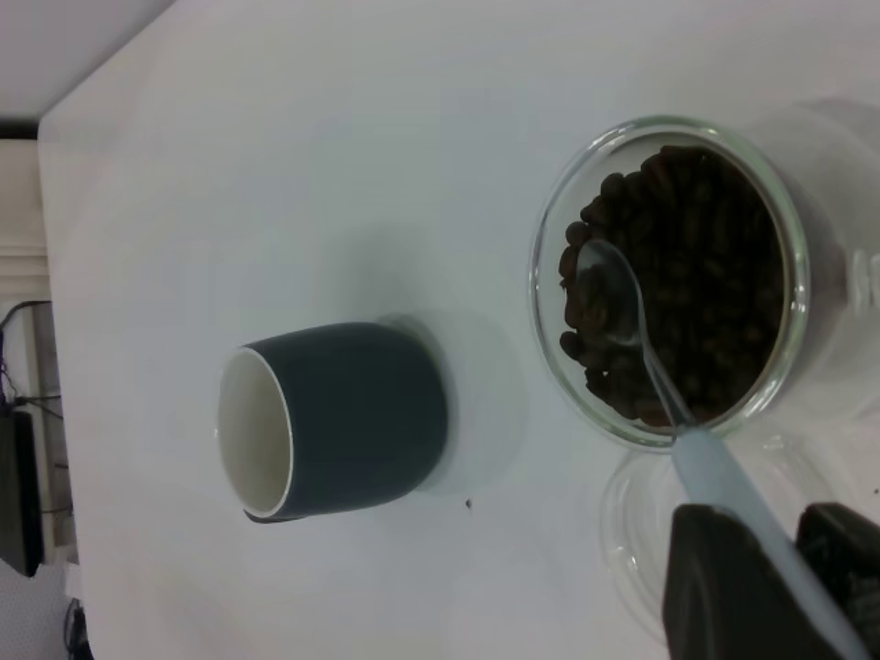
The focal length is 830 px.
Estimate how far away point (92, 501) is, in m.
0.855
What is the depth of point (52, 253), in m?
0.871
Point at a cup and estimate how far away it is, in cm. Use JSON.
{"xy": [332, 413], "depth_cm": 36.2}
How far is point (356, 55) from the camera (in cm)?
43.5
